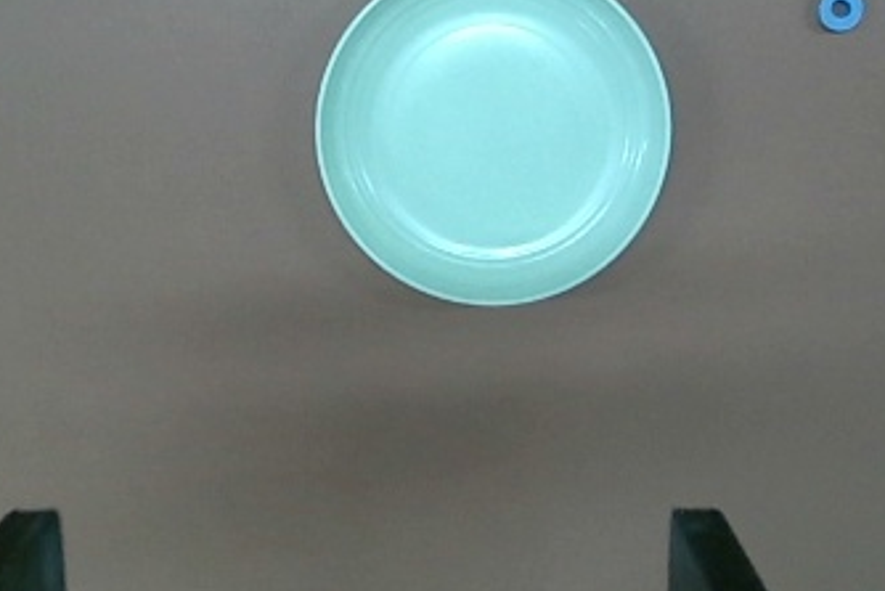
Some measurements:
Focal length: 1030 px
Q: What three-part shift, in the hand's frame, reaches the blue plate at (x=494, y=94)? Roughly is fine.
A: 43 millimeters to the right, 53 millimeters up, 430 millimeters forward
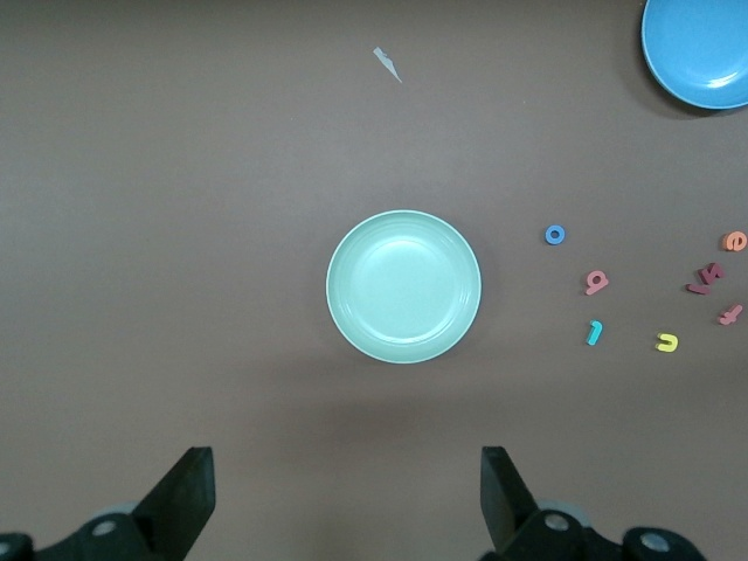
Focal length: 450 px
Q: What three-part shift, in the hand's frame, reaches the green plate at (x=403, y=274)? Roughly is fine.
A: 44 millimeters to the right, 39 millimeters up, 436 millimeters forward
